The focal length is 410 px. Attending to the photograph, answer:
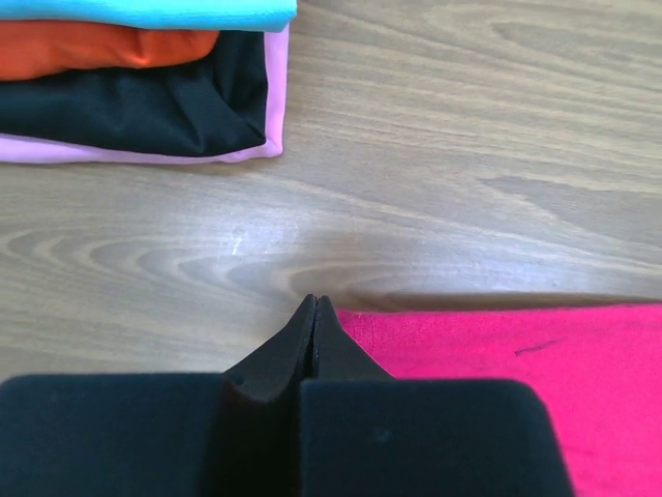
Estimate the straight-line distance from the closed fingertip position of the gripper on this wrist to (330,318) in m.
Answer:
0.032

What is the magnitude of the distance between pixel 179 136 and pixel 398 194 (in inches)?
4.81

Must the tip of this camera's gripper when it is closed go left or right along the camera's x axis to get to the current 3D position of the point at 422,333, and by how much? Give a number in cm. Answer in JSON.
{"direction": "right", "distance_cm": 5.8}

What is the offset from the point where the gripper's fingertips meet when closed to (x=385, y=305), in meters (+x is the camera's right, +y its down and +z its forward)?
(0.036, 0.012, 0.087)

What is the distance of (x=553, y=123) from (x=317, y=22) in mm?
154

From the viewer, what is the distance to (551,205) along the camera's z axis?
0.796 feet

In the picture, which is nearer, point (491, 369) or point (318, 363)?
point (318, 363)

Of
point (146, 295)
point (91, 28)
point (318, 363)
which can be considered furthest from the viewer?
point (146, 295)

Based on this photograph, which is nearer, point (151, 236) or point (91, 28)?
point (91, 28)

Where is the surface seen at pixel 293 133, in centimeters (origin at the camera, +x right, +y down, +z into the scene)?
(-2.3, -6.9, 23.4)

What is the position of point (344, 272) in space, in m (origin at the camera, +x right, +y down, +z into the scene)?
(0.006, 0.011, 0.235)

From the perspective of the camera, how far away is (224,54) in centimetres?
18.9

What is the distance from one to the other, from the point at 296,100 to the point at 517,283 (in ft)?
0.555

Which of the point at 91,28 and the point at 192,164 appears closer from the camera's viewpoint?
the point at 91,28

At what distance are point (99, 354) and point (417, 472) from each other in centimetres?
24.4

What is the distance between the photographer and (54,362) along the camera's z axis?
22.4 cm

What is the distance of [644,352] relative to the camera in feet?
0.793

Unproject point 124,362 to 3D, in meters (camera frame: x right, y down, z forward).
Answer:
(-0.118, 0.062, 0.227)

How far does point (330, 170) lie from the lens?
23.5 cm

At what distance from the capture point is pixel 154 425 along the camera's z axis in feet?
0.101

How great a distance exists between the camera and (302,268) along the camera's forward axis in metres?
0.233

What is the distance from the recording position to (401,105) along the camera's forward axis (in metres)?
0.238

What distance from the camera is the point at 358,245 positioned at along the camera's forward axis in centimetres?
23.5

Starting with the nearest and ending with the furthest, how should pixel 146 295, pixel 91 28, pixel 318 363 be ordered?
pixel 318 363
pixel 91 28
pixel 146 295

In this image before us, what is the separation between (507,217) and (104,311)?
0.785ft

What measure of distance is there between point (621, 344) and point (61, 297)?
1.075 ft

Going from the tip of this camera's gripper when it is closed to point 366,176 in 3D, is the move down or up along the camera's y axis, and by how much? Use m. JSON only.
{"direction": "up", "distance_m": 0.063}
